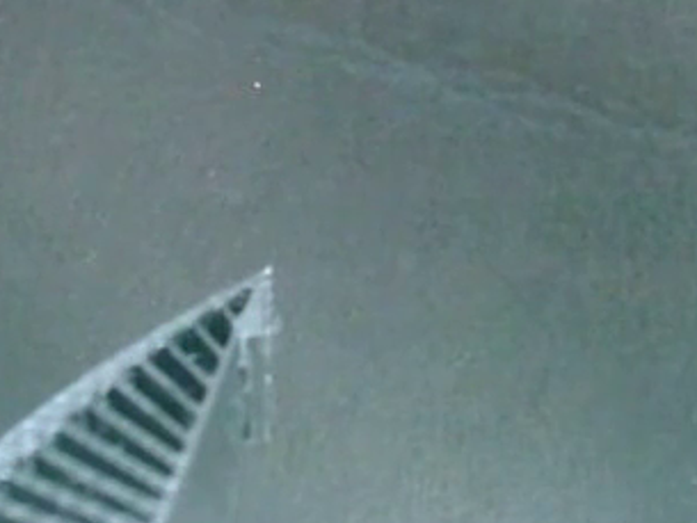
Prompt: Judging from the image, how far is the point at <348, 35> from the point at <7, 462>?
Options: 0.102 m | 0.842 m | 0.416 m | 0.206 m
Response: 0.206 m

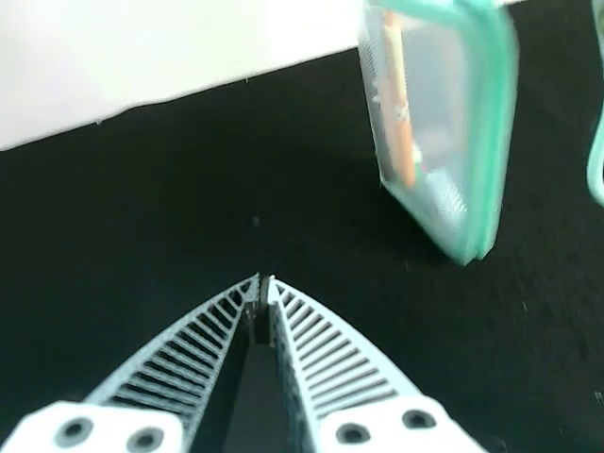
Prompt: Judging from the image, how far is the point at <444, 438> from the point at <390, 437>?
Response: 0.009 m.

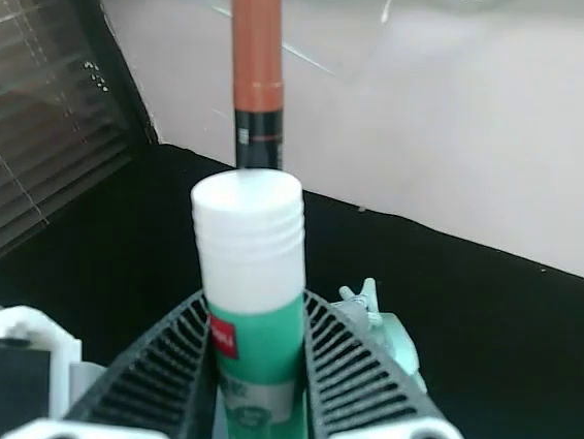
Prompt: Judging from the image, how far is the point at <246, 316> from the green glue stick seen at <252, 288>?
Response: 0.006 m.

